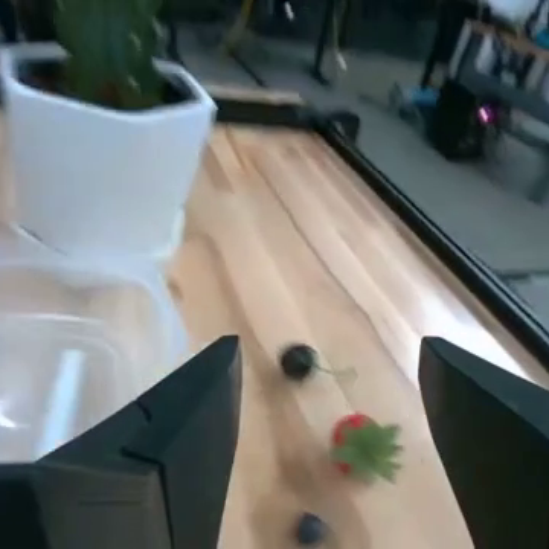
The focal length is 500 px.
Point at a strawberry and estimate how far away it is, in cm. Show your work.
Pixel: (360, 447)
Opposite edges: (332, 445), (402, 450)
Apparent size = sqrt((402 - 332)^2 + (450 - 445)^2) = 70 px
Real size ≈ 4.0 cm
Distance from the camera = focal length * real size / apparent size = 500 * 4.0 / 70 = 28.6 cm
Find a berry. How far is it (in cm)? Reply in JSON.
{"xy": [296, 362], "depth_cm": 32.8}
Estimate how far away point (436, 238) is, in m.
0.53
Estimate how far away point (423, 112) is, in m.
4.05
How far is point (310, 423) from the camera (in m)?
0.31
